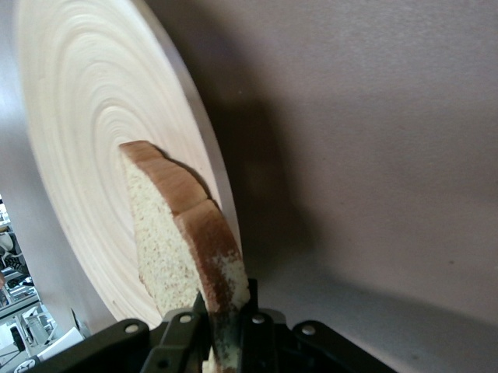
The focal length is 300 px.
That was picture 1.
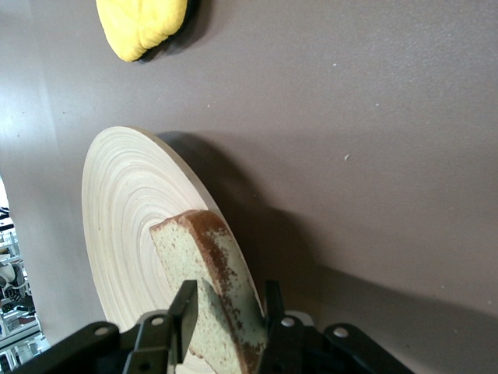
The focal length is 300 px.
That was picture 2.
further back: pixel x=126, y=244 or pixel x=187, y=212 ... Pixel x=126, y=244.
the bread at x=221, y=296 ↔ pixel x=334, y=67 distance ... 130 millimetres.
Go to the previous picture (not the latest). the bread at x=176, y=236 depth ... 132 millimetres.
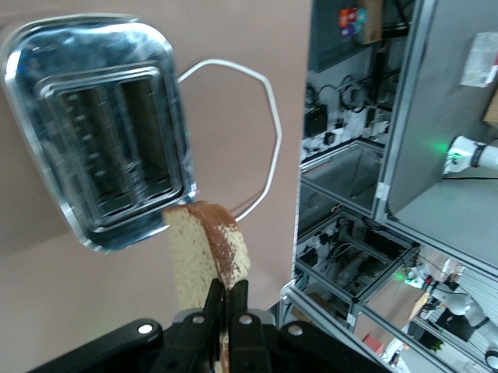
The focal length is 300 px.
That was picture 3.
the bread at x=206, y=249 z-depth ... 161 millimetres.
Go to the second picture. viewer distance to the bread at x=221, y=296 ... 154 millimetres.
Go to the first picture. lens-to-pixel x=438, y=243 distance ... 113 millimetres.
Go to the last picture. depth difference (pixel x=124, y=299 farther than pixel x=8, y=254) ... 170 millimetres.
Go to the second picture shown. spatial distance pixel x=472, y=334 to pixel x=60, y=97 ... 545 millimetres.
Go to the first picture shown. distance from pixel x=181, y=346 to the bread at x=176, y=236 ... 48 millimetres.
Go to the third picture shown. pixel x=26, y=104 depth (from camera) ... 254 millimetres.
